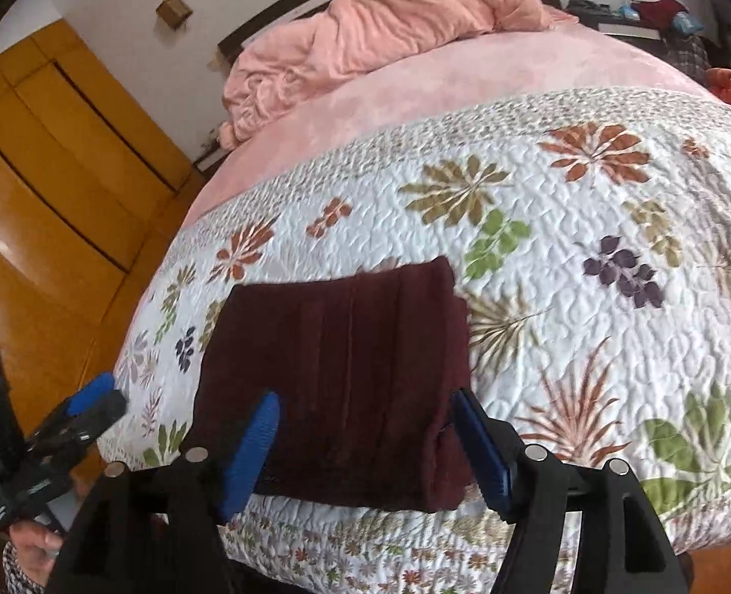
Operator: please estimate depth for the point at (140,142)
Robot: 159.4cm
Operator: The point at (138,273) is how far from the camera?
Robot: 155.7cm
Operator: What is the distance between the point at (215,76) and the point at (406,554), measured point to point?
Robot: 239.2cm
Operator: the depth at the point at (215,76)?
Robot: 151.0cm
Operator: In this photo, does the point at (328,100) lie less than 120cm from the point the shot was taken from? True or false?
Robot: True
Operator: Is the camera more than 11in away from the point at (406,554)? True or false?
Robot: False
